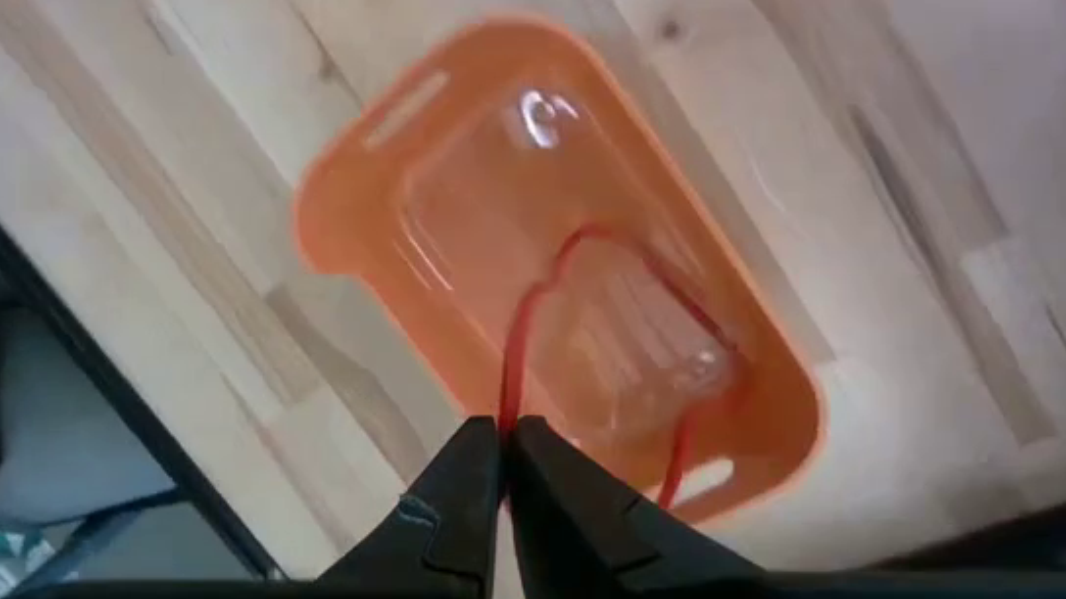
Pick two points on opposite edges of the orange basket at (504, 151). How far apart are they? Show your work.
Actual span ≈ 15.9 cm
Edges: (386, 92), (779, 485)
Span in pixels = sqrt((779 - 386)^2 + (485 - 92)^2) = 556 px
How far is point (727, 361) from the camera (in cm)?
22.7
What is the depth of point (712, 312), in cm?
22.5
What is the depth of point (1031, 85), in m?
0.18
